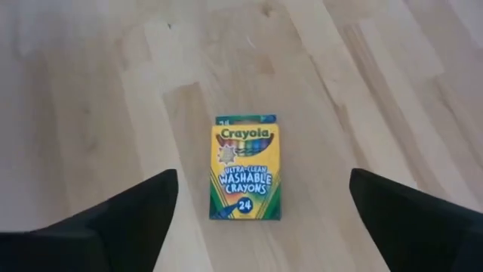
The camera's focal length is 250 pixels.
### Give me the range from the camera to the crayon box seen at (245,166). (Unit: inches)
9.8 in

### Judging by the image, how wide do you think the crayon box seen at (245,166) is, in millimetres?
72 mm

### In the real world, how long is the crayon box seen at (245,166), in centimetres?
11.6 cm

